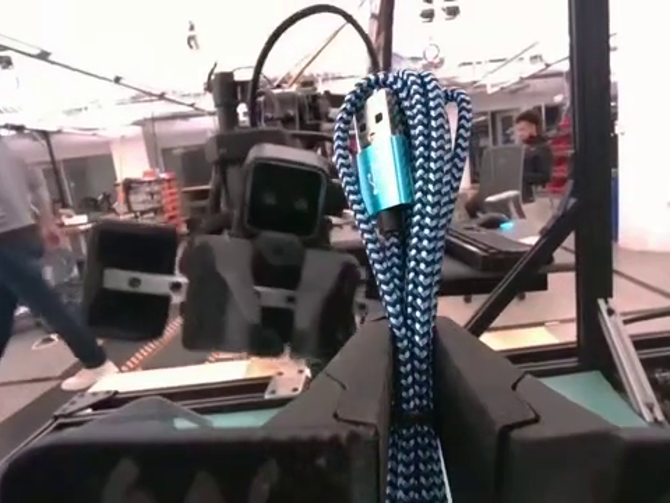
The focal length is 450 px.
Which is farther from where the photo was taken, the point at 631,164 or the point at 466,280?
the point at 631,164

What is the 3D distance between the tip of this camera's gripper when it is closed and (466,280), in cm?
83.9

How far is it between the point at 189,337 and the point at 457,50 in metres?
5.064

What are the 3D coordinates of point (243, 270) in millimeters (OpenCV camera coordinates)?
(-43, 9, 221)

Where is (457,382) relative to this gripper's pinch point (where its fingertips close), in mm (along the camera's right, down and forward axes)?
(3, 3, -30)

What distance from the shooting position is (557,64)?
180.96 inches

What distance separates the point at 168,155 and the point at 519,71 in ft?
12.583

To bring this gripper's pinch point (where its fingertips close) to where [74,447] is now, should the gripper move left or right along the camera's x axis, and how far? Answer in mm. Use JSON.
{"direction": "left", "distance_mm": 38}

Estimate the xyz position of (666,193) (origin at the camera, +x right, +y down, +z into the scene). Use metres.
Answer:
(2.818, -0.493, 3.608)

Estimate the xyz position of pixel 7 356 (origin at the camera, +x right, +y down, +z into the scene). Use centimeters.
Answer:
(-235.9, 76.5, 342.3)

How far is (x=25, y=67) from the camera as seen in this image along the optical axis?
184.79 inches

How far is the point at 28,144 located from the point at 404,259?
5.661 meters

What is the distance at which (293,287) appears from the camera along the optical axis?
0.835 feet

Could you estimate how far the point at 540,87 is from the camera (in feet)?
15.294

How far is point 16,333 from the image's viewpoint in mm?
3913

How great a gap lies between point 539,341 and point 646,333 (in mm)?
149

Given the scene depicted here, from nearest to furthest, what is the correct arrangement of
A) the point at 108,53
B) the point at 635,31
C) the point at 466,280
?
the point at 466,280 → the point at 635,31 → the point at 108,53

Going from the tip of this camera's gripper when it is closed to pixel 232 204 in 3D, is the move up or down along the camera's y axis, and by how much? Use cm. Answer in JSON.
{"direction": "up", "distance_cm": 5.0}

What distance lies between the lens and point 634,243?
3.823m

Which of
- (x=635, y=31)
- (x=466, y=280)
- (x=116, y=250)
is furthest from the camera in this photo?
(x=635, y=31)

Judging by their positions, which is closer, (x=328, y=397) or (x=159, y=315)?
(x=328, y=397)

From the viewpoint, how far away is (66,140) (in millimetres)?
4764

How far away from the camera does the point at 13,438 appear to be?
7.593 feet

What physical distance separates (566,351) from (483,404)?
0.627 metres

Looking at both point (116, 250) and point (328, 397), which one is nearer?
point (328, 397)

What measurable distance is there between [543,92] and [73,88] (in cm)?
487.7

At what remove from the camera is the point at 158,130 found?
4.900 metres
